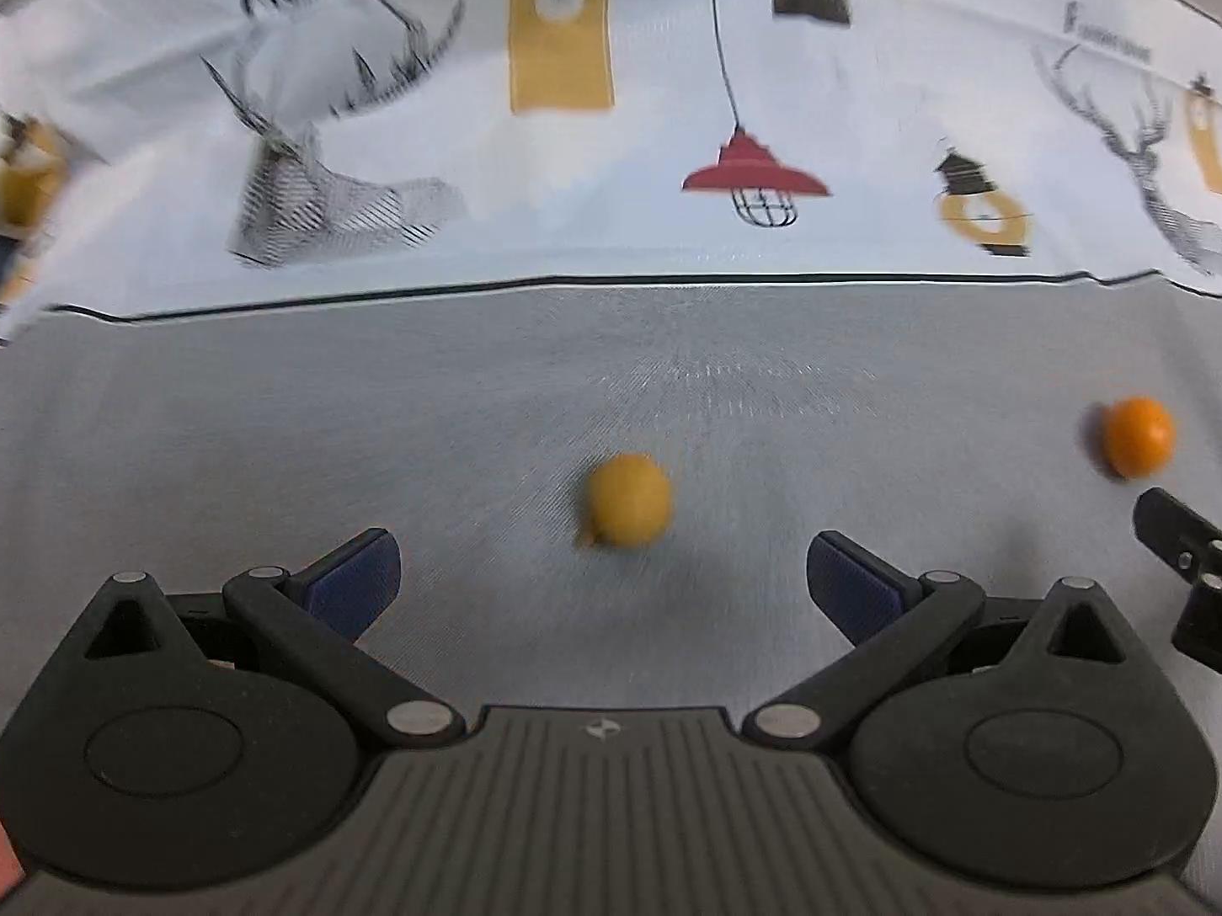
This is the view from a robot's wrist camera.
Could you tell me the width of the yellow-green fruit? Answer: 27 millimetres
